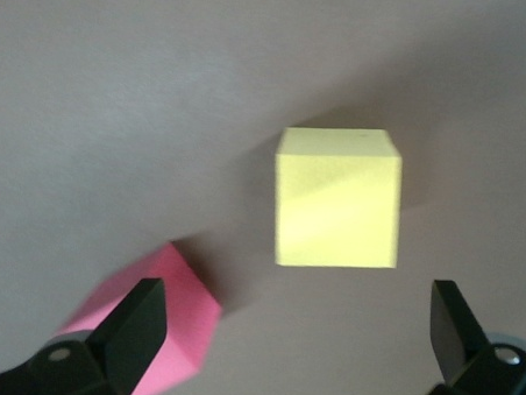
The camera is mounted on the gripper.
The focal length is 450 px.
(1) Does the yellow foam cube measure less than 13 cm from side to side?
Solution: Yes
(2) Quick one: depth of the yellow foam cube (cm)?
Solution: About 22.4 cm
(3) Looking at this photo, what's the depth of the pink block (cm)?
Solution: About 28.2 cm
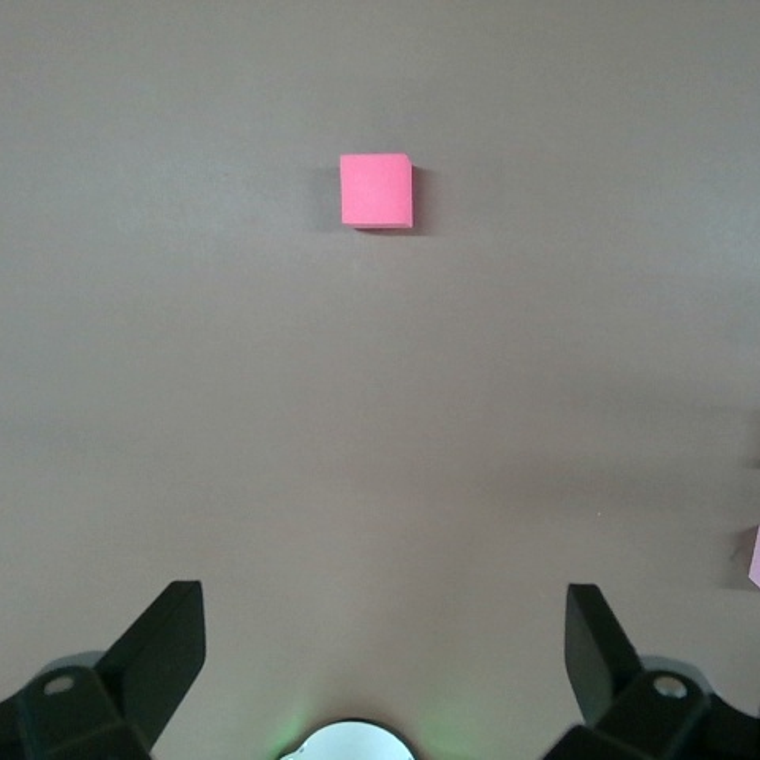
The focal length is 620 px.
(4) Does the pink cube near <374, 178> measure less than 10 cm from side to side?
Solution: Yes
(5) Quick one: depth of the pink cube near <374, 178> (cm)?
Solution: About 54.3 cm
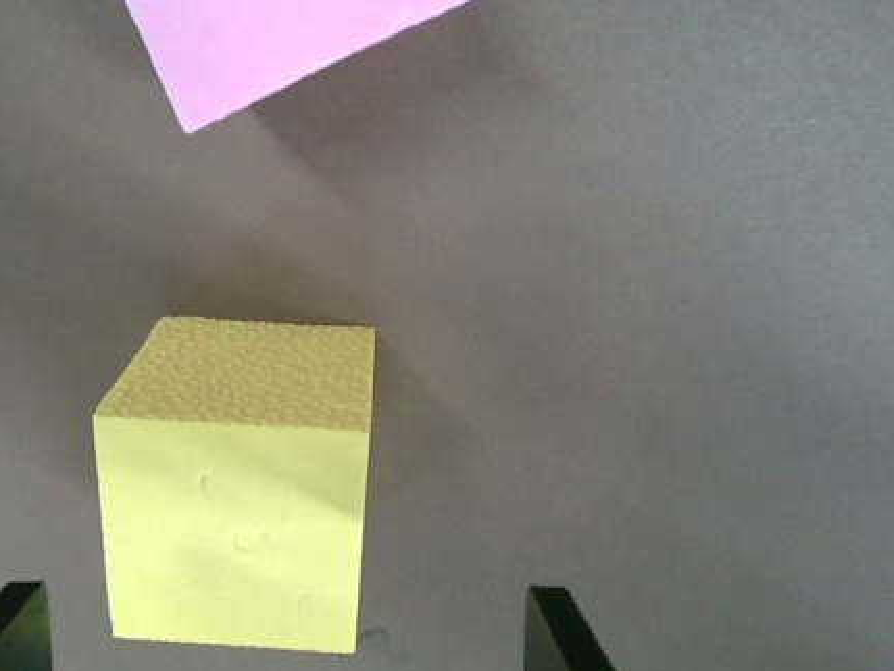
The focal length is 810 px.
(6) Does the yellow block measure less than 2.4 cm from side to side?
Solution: No
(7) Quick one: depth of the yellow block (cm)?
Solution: About 17.7 cm
